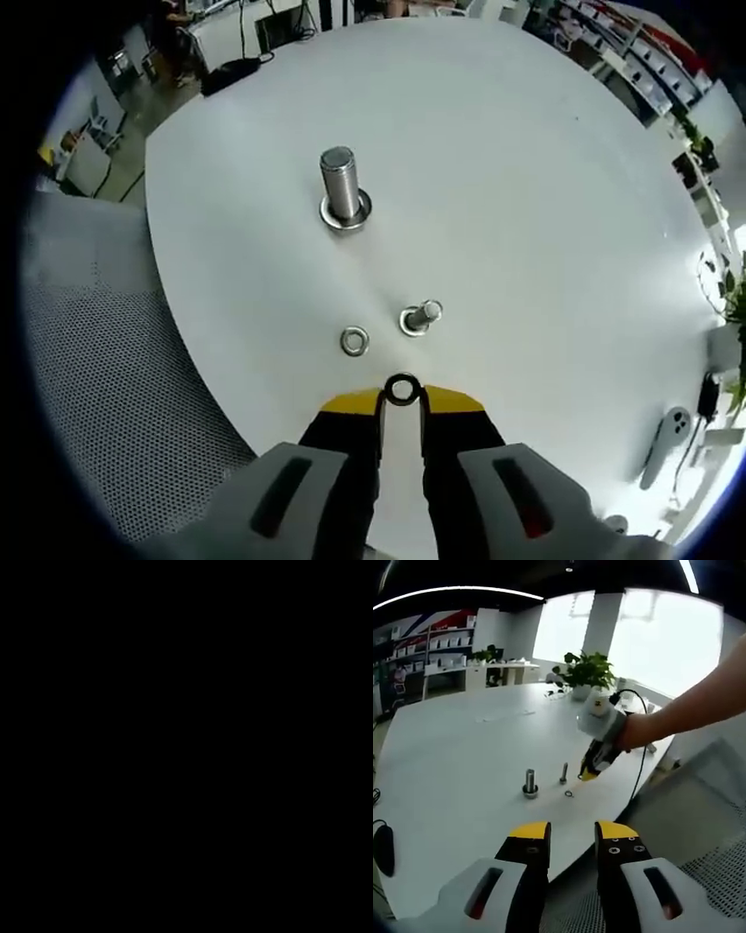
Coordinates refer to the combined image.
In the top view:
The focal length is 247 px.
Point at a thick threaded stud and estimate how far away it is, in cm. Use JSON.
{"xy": [339, 185], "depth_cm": 13.1}
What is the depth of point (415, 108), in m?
0.226
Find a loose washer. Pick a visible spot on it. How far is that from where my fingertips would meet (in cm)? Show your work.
Where the fingertips would meet: pixel (411, 381), depth ≈ 12.8 cm
Loose washer: pixel (355, 341), depth ≈ 16.2 cm
Forward = object depth − fingertip depth = 16.2 − 12.8 = 3.4 cm
Right of the fingertips ≈ -3.6 cm
Down from the fingertips ≈ -1.4 cm
Distance = √(forward² + right² + down²) = √(3.4² + (-3.6)² + (-1.4)²) = 5.1 cm
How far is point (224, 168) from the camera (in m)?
0.194
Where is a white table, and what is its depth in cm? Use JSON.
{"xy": [524, 198], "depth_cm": 20.3}
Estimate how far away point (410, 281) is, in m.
0.174
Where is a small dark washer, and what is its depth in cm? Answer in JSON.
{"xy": [402, 389], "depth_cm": 12.6}
